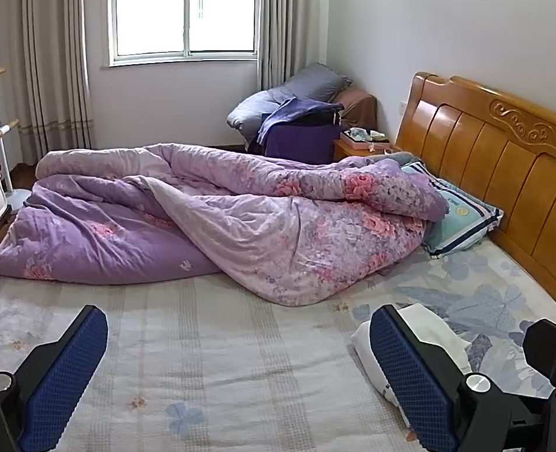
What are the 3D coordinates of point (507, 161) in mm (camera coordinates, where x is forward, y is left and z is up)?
(1314, -1013, 263)

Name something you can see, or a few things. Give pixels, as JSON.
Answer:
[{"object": "sweater", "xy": [443, 337]}]

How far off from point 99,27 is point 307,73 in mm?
1965

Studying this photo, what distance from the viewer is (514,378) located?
792 millimetres

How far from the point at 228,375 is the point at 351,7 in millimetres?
3011

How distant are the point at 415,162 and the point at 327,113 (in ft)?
2.886

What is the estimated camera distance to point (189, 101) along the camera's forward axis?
315.7 cm

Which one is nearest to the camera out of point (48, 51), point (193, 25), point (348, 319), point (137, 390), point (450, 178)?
point (137, 390)

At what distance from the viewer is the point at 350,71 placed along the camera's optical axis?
114.44 inches

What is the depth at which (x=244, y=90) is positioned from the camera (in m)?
3.257

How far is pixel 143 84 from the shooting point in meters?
2.971

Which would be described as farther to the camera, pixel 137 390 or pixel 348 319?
pixel 348 319

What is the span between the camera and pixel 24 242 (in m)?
0.997

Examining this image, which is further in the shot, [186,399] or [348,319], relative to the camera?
[348,319]

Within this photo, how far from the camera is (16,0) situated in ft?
6.807

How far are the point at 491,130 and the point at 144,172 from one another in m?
1.588

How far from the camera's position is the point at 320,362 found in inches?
34.08

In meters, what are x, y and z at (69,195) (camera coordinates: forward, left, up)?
(1.285, 0.853, 0.120)
